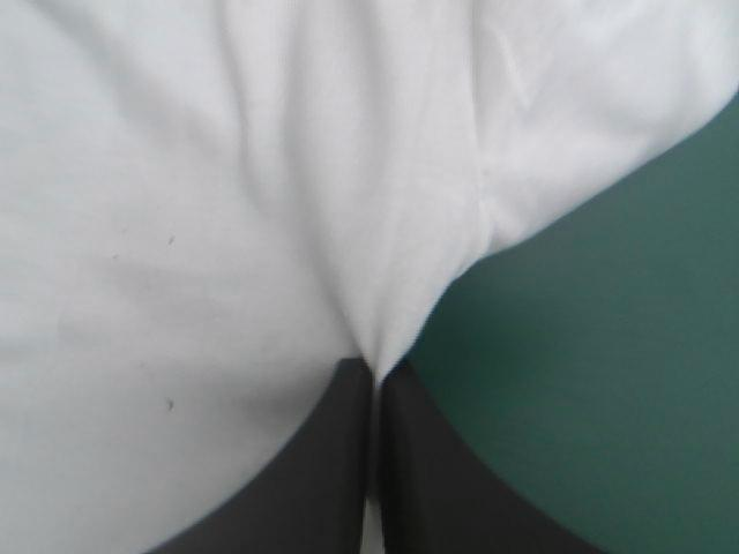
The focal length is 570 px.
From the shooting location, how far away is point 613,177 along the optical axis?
0.178 metres

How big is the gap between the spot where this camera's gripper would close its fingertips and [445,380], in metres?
0.076

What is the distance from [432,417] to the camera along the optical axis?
0.307ft

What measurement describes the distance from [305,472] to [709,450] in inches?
6.53

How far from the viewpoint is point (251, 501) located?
7.0 centimetres

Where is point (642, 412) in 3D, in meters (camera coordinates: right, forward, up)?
(0.089, 0.188, -0.053)

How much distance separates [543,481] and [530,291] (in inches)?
2.55

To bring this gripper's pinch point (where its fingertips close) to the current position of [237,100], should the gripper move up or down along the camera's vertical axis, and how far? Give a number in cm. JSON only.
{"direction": "up", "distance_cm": 7.7}

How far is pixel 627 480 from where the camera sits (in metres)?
0.190

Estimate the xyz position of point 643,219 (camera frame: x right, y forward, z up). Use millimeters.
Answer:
(87, 182, 10)

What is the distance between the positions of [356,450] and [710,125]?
156 millimetres

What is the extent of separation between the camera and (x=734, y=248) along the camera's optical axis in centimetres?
18.0

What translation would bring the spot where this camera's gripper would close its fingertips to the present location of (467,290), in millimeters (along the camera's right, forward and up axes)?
(32, 68, 19)

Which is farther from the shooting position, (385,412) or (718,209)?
(718,209)

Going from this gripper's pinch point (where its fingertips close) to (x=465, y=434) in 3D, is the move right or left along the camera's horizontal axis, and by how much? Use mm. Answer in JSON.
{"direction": "right", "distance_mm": 32}

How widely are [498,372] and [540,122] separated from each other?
0.082 m

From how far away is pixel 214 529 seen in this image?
0.063 meters

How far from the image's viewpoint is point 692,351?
18.5 centimetres

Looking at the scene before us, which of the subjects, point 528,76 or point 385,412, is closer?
point 385,412

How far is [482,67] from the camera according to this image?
0.537 feet

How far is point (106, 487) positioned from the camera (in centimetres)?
18.5

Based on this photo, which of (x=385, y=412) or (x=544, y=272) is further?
(x=544, y=272)

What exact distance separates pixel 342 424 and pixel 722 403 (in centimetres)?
15.3

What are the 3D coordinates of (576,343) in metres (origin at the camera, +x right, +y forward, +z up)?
(0.068, 0.188, -0.031)

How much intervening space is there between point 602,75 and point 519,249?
0.188ft
